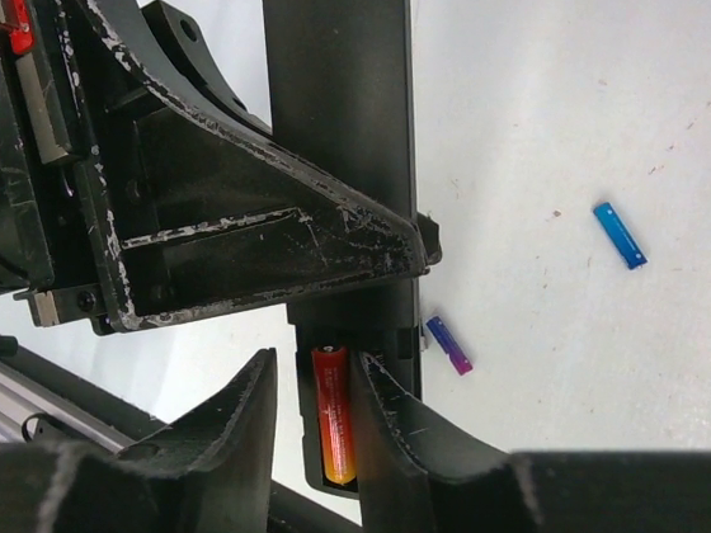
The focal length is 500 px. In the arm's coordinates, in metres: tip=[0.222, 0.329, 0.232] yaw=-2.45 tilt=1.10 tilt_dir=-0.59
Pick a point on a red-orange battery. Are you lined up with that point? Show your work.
Red-orange battery: at (334, 423)
Spot straight below the gripper: (312, 360)
Offset right in the image ≈ 0.006 m
Offset up in the image ≈ -0.019 m
Image right, in the arm's axes = (cos(yaw), sin(yaw)) = (cos(-2.45), sin(-2.45)) = (-0.770, -0.638)
Image up, in the arm's axes = (-sin(yaw), cos(yaw)) = (0.638, -0.770)
Move = offset right × image right + offset up × image up = 0.006 × (-0.770, -0.638) + (-0.019) × (0.638, -0.770) = (-0.017, 0.011) m
Goal = tip + move = (0.222, 0.329) + (-0.017, 0.011) = (0.205, 0.340) m
Distance to move = √((-0.017)² + 0.011²) = 0.02025 m
Lined up (within 0.02 m)? 0.02025 ≥ 0.02, so no
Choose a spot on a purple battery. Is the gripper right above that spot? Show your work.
Purple battery: at (450, 347)
Spot straight below the gripper: (312, 360)
Offset right in the image ≈ -0.012 m (measured parallel to the ground, though from here the point appears right of the landing spot)
Offset up in the image ≈ 0.012 m
Image right, in the arm's axes = (cos(yaw), sin(yaw)) = (cos(-2.45), sin(-2.45)) = (-0.770, -0.638)
Image up, in the arm's axes = (-sin(yaw), cos(yaw)) = (0.638, -0.770)
Move = offset right × image right + offset up × image up = -0.012 × (-0.770, -0.638) + 0.012 × (0.638, -0.770) = (0.017, -0.002) m
Goal = tip + move = (0.222, 0.329) + (0.017, -0.002) = (0.239, 0.327) m
Distance to move = √(0.017² + (-0.002)²) = 0.017 m
Lined up (within 0.02 m)? 0.017 < 0.02, so yes
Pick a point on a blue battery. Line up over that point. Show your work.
Blue battery: at (620, 235)
Spot straight below the gripper: (312, 360)
Offset right in the image ≈ 0.094 m
Offset up in the image ≈ 0.076 m
Image right, in the arm's axes = (cos(yaw), sin(yaw)) = (cos(-2.45), sin(-2.45)) = (-0.770, -0.638)
Image up, in the arm's axes = (-sin(yaw), cos(yaw)) = (0.638, -0.770)
Move = offset right × image right + offset up × image up = 0.094 × (-0.770, -0.638) + 0.076 × (0.638, -0.770) = (-0.024, -0.118) m
Goal = tip + move = (0.222, 0.329) + (-0.024, -0.118) = (0.198, 0.211) m
Distance to move = √((-0.024)² + (-0.118)²) = 0.120 m
Lined up before the move (within 0.02 m)? 0.120 ≥ 0.02, so no
